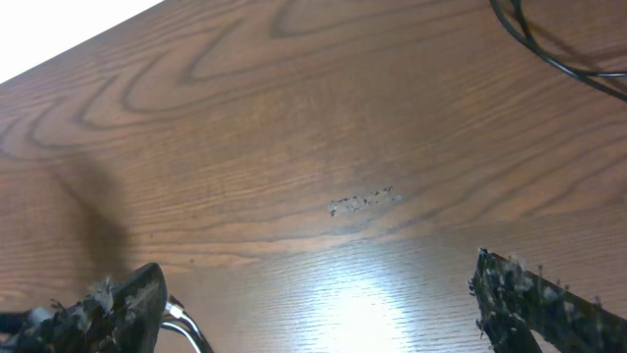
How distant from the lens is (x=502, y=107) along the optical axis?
0.300m

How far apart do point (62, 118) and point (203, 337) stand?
1.273ft

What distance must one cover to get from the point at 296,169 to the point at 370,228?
0.107 m

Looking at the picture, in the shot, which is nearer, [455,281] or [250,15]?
[455,281]

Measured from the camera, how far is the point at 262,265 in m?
0.391

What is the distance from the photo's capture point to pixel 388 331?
0.348 metres

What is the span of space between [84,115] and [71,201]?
0.445ft

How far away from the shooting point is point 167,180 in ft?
1.398

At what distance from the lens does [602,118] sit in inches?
10.89

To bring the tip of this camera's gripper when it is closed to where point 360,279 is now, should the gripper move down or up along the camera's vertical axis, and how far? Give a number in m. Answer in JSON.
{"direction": "down", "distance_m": 0.082}

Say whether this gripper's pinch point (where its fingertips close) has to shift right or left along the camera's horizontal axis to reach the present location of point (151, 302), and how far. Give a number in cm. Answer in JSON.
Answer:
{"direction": "left", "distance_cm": 4.5}

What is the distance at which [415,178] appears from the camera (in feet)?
1.078

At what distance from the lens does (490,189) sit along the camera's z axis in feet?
1.010

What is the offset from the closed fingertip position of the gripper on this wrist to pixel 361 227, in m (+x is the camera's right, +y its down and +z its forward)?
(0.057, 0.023, 0.254)

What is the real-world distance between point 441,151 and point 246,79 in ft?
0.771

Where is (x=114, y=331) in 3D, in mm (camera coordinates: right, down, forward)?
(-46, 37, 74)

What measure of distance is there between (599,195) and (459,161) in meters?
0.119

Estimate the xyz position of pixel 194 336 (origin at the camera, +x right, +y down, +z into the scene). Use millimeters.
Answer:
(-158, 221, 430)

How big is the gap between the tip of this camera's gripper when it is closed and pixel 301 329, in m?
0.324

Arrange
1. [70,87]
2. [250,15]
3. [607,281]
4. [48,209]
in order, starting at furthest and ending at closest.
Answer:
[48,209], [70,87], [250,15], [607,281]

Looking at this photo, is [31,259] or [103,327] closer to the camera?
[103,327]

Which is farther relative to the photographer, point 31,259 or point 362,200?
point 31,259

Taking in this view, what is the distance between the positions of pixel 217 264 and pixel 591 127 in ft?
1.389

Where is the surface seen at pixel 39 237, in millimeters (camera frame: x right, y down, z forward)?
(-442, 102, 513)

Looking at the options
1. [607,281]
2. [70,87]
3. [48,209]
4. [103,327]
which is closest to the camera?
[103,327]

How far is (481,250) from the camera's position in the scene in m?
0.311

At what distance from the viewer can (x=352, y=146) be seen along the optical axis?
0.347 metres
